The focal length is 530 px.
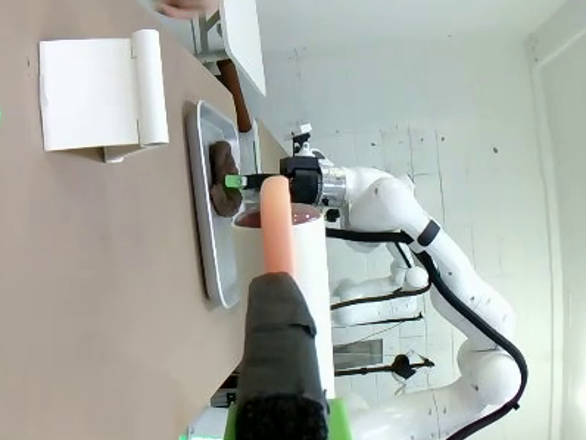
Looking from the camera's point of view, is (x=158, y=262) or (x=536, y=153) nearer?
(x=158, y=262)

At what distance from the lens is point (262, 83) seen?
1929mm

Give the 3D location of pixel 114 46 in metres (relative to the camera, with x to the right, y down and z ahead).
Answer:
(-0.162, -0.165, 0.458)

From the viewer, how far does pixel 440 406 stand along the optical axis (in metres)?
0.989

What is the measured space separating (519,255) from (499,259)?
15.6 centimetres

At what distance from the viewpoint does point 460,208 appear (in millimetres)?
3986

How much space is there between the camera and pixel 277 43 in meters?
4.190

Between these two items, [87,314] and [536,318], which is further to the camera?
[536,318]

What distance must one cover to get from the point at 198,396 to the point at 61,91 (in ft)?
1.663

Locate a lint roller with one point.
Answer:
[279,249]

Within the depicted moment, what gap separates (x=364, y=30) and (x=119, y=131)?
3.772 meters

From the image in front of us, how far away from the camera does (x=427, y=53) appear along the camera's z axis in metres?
4.065

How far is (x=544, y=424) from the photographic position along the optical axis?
3.742m

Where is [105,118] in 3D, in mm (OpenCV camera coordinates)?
(-165, -94, 451)

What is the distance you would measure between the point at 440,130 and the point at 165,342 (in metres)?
3.724

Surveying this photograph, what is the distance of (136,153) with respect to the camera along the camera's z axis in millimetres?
638

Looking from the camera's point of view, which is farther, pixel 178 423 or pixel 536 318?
pixel 536 318

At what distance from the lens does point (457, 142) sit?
399.9cm
